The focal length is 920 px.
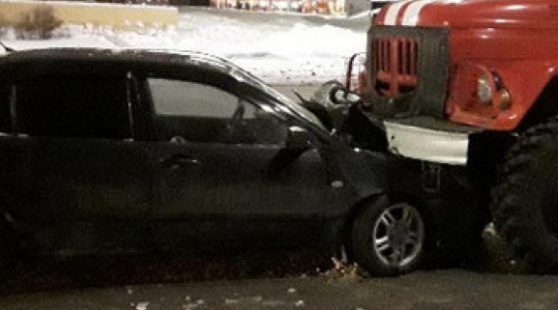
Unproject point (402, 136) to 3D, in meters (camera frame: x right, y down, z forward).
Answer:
(0.82, -0.12, 6.06)

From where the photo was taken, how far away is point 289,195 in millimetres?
5888

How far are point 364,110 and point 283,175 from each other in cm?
125

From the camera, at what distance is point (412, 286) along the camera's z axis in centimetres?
597

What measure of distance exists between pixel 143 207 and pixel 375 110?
6.36 ft

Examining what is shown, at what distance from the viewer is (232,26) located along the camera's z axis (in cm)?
3318

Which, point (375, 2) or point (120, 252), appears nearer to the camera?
point (120, 252)

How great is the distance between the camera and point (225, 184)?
19.0 feet

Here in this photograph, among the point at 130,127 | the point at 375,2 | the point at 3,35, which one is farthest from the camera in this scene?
the point at 375,2

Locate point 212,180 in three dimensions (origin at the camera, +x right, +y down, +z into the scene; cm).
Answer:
(-41, 16, 578)

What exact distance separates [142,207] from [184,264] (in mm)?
860

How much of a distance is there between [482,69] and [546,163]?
2.54 feet

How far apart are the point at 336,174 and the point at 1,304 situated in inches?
86.0

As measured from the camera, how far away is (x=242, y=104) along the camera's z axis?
592 centimetres

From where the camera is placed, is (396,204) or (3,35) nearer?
(396,204)

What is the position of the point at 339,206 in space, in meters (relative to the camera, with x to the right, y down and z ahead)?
(0.39, 0.33, 5.95)

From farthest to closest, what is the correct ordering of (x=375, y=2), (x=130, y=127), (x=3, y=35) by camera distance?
(x=375, y=2) > (x=3, y=35) > (x=130, y=127)

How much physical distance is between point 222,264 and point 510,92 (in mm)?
2290

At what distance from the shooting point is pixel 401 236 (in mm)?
6114

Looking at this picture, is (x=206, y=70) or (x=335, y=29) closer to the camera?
(x=206, y=70)

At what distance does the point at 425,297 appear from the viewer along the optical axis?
5752 mm

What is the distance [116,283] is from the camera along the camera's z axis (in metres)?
6.05

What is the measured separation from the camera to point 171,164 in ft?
18.8
